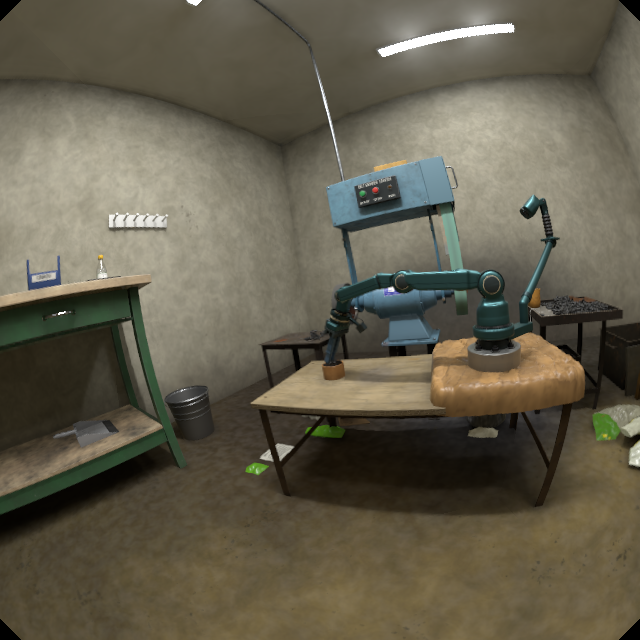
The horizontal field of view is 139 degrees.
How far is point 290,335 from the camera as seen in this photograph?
166.8cm

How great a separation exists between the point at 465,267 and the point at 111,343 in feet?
8.948

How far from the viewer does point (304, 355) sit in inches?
114.26

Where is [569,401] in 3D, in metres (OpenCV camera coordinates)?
(0.561, 0.183, 0.383)

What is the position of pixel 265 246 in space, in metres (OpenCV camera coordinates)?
(-0.538, -0.725, 2.498)

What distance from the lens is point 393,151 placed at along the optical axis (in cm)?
214.1

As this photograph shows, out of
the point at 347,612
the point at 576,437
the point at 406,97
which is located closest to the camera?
the point at 347,612

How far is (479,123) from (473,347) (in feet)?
7.872

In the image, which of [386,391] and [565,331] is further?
[565,331]

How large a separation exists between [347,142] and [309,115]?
0.512 metres

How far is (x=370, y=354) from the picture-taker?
2.583 meters

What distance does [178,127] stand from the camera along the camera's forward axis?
159.5 cm

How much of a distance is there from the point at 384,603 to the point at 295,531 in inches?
14.47

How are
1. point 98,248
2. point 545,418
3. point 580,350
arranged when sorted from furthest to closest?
point 98,248 → point 580,350 → point 545,418

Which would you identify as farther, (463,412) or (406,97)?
(406,97)

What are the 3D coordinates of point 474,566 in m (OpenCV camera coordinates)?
(0.380, 0.606, 0.361)

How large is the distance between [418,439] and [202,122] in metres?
2.917

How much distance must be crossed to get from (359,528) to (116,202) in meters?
2.121

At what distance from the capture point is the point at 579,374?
0.379 metres

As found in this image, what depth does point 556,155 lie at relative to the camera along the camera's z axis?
1.323m

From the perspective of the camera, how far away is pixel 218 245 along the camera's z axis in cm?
201.3

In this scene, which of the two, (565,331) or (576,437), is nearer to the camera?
(576,437)

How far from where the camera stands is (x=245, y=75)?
1.435 m
